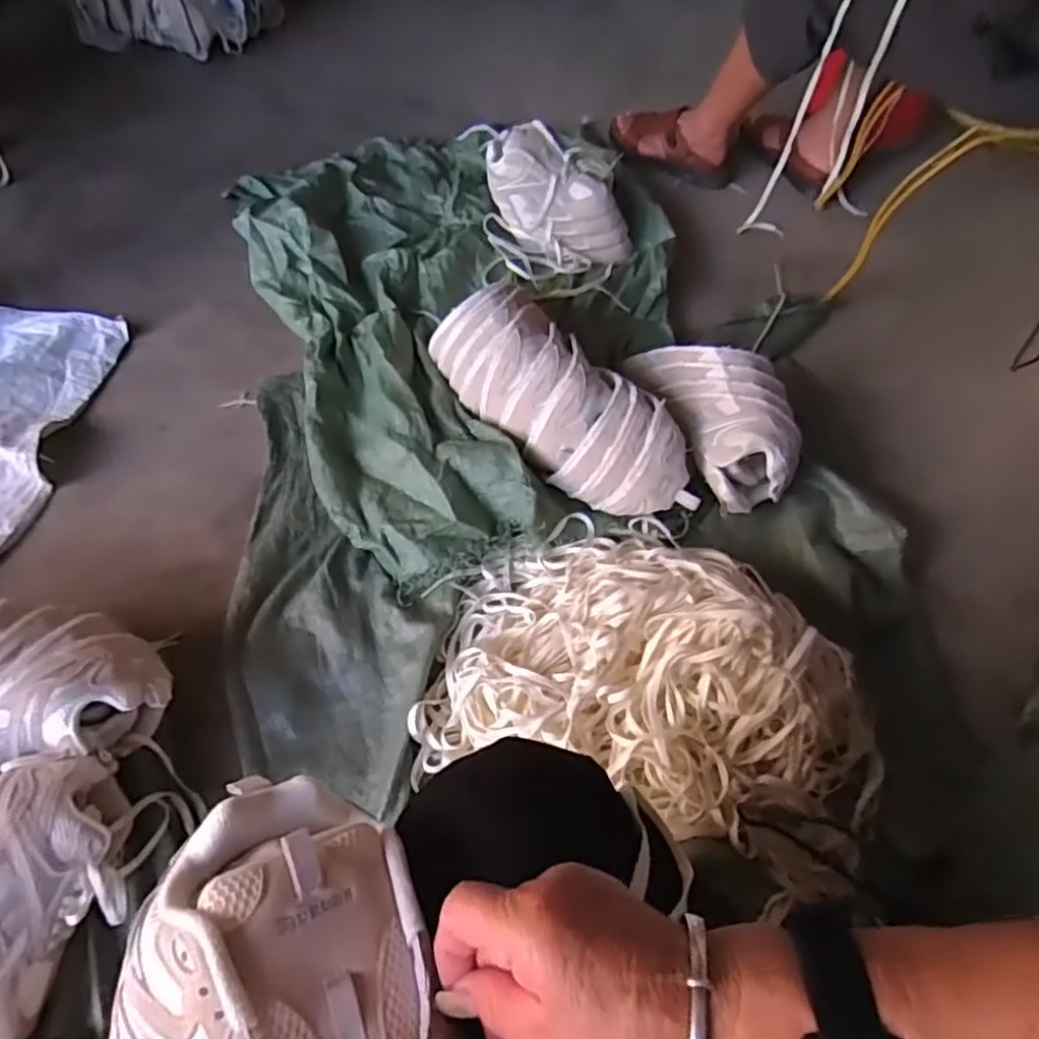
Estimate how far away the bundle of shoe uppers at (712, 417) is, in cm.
94.8
